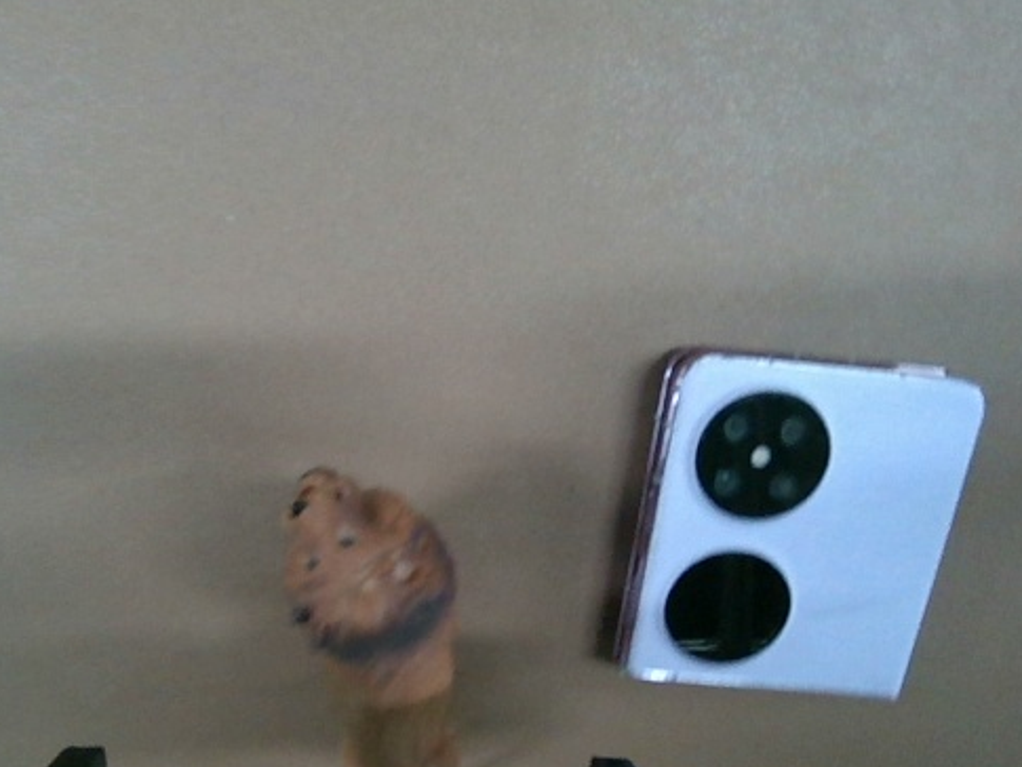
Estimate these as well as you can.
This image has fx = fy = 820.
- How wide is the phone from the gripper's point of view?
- About 7.6 centimeters.
